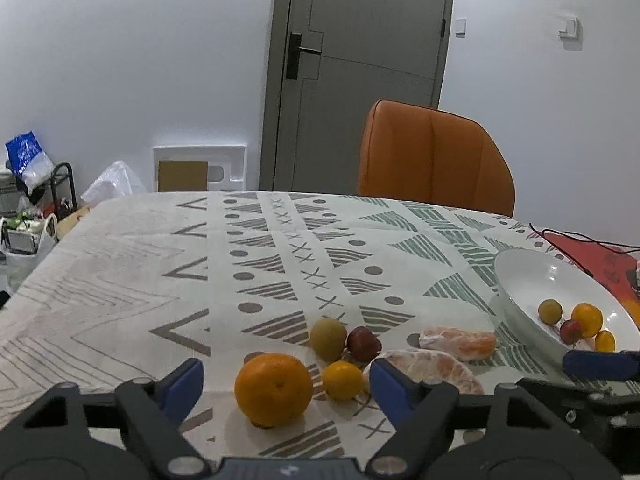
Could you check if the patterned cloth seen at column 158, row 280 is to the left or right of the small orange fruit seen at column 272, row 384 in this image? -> left
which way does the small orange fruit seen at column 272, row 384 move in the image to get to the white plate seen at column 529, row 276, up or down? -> up
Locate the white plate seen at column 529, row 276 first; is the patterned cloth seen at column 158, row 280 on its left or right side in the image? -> left
